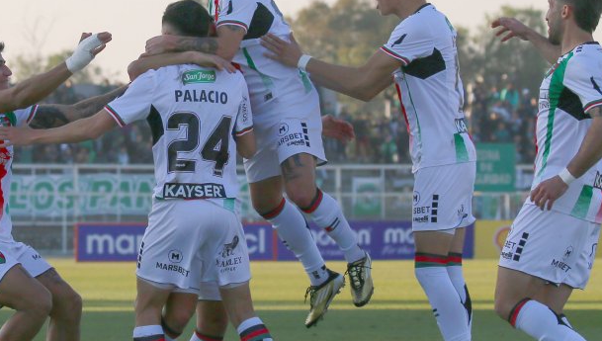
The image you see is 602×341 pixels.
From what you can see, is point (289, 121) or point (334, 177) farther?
point (334, 177)

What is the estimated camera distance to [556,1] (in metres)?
16.2

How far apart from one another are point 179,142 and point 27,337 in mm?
2460

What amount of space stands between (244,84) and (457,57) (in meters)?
1.96

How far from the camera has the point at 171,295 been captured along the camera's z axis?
1718 centimetres

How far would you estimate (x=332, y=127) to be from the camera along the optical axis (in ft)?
65.0

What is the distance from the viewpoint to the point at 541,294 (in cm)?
1623

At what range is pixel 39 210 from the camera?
219ft

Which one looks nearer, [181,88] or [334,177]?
[181,88]

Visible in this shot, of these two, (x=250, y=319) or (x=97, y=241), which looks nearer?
(x=250, y=319)

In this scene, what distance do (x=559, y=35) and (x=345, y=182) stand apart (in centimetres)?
5228

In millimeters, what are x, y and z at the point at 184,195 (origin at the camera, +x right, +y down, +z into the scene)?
(-693, 147, 15613)

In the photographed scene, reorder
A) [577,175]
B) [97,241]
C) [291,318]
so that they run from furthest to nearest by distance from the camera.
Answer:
1. [97,241]
2. [291,318]
3. [577,175]

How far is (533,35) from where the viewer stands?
60.7 ft

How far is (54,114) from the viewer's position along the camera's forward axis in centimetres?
1829

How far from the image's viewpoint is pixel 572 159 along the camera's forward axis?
1556cm

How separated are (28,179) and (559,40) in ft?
165

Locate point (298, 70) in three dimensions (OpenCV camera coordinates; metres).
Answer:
(-0.02, -0.69, 18.23)

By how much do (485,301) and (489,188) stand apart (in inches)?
1314

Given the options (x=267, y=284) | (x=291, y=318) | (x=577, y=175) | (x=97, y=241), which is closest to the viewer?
(x=577, y=175)

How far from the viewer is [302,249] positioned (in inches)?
757

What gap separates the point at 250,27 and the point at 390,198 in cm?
5064

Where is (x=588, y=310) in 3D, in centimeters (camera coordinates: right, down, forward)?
(373, 182, 3405)
